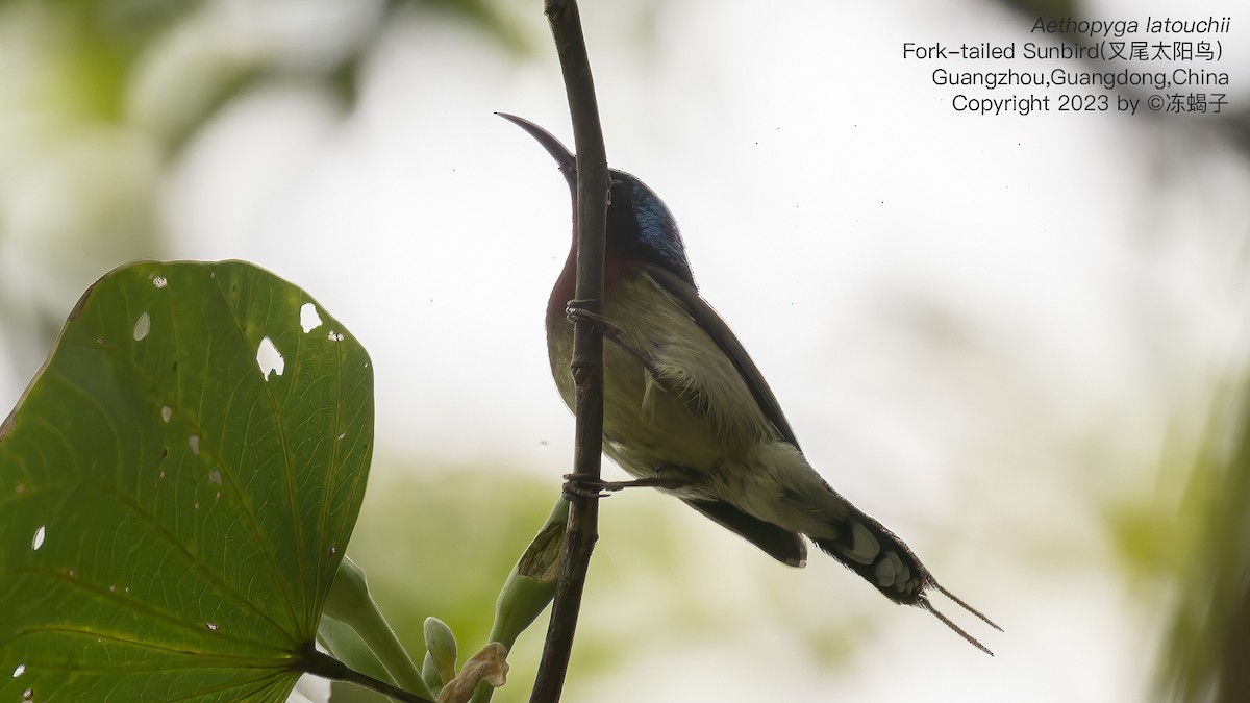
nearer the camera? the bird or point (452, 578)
the bird
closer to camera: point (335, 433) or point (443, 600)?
point (335, 433)
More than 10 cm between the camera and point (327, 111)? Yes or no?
yes
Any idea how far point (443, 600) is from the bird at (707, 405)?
8.4 cm
